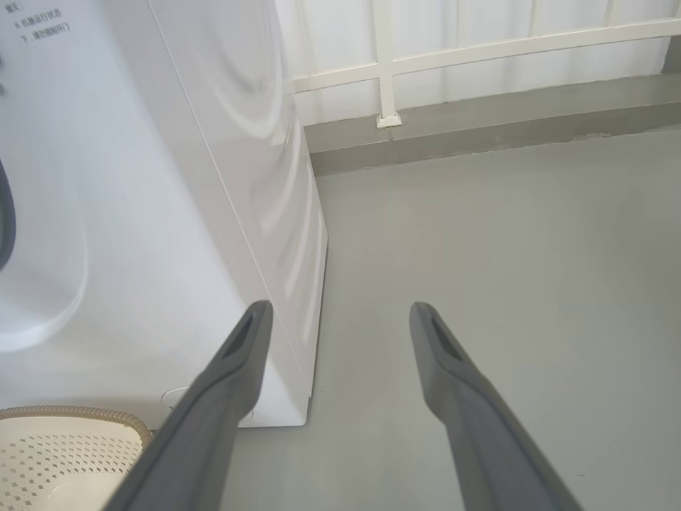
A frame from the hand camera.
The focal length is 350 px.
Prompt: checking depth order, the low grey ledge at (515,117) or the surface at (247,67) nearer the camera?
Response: The surface at (247,67)

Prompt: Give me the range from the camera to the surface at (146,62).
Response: Roughly 20.2 cm

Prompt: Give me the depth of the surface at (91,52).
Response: Roughly 18.2 cm

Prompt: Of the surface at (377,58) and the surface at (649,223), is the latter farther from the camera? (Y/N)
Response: N

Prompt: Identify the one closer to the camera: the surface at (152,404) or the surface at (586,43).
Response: The surface at (152,404)

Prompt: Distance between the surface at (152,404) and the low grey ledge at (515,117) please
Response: Roughly 107.7 cm

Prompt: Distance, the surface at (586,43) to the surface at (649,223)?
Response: Roughly 58.5 cm

